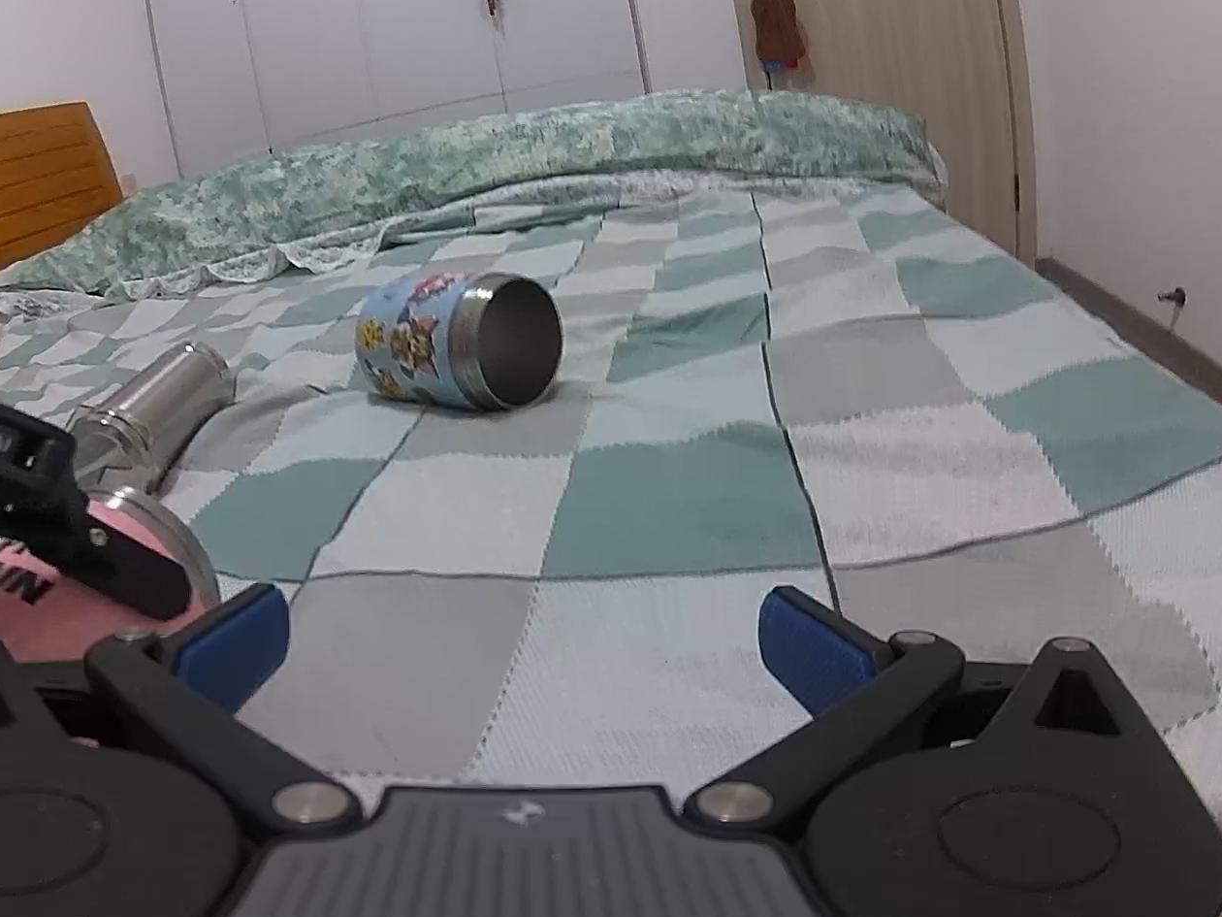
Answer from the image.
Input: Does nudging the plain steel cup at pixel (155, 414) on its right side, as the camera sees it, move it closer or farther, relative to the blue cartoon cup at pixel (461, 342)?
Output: farther
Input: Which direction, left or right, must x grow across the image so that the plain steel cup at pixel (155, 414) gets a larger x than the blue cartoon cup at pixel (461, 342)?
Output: left
